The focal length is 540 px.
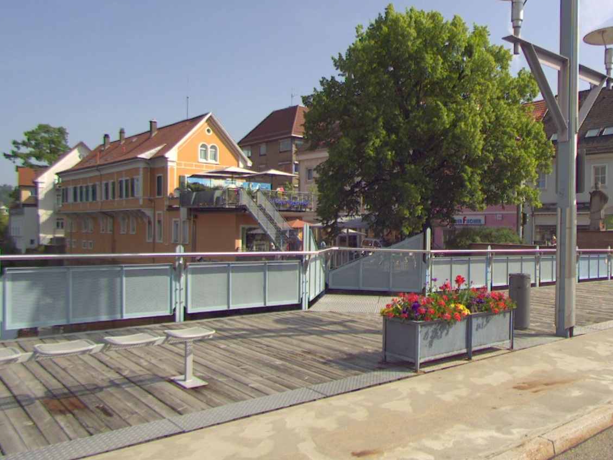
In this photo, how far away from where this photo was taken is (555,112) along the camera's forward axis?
7.01 meters

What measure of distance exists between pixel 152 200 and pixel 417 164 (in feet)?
104

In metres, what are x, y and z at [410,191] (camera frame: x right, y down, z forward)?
(4.66, -1.67, 23.66)

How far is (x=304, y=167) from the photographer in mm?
61699

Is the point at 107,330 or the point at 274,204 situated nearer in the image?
the point at 107,330

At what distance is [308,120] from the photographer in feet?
91.0

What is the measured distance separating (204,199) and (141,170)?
12235 mm

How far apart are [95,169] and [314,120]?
3645 centimetres

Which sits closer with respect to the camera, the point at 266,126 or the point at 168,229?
the point at 168,229

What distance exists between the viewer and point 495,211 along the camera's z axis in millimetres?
41923

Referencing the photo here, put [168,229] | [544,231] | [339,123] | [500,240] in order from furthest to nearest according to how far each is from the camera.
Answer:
[168,229] → [544,231] → [339,123] → [500,240]

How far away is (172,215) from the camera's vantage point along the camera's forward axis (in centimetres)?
4703

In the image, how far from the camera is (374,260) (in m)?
11.6

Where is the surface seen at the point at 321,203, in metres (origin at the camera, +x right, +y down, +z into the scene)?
(0.75, -1.20, 25.60)

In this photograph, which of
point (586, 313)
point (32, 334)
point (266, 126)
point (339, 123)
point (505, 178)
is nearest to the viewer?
point (32, 334)

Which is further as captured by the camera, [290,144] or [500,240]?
[290,144]

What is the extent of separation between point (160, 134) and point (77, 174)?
44.2 feet

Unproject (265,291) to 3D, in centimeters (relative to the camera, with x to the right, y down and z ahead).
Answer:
(-66, 99, 914)

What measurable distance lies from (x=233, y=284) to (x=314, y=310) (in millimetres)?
1434

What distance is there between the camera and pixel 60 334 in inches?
285

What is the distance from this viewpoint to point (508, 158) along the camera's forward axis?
25864 millimetres

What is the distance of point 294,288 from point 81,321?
11.1ft

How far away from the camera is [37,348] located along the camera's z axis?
79006 millimetres
